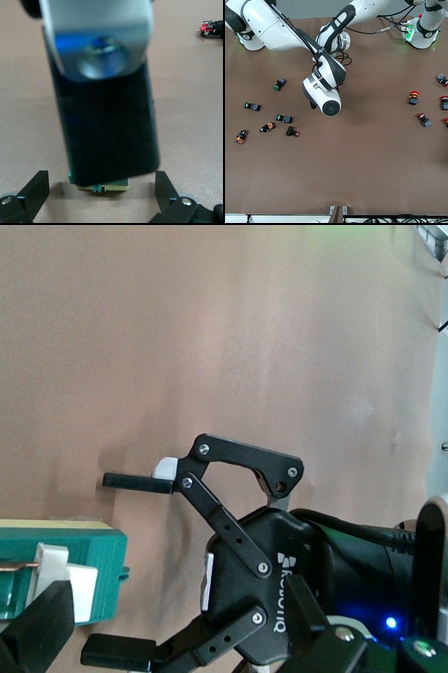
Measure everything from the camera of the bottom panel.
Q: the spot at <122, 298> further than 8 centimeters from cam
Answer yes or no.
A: Yes.
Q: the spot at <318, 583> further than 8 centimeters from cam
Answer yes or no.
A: Yes.
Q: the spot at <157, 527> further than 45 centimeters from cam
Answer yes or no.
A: No.
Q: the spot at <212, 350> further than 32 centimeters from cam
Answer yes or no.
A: No.
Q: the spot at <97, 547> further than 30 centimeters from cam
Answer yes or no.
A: No.
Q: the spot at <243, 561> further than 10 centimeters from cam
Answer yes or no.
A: Yes.
